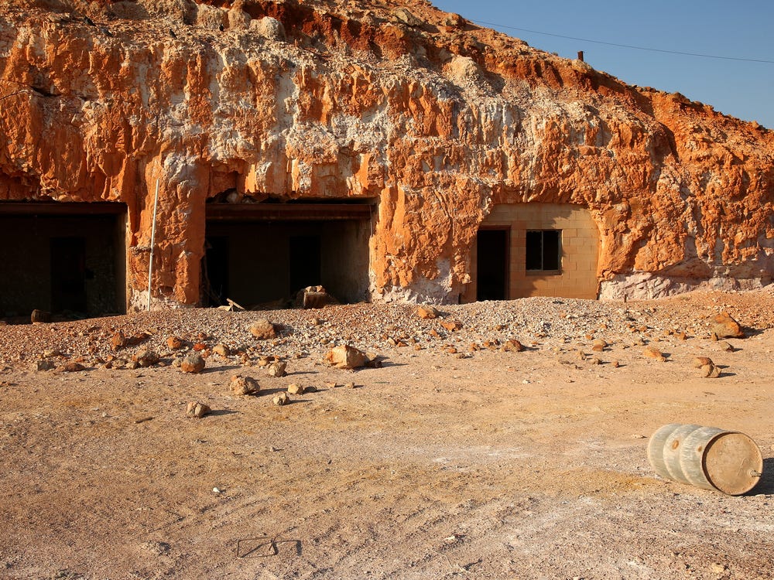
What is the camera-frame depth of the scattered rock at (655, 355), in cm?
1079.7
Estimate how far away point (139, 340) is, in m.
10.406
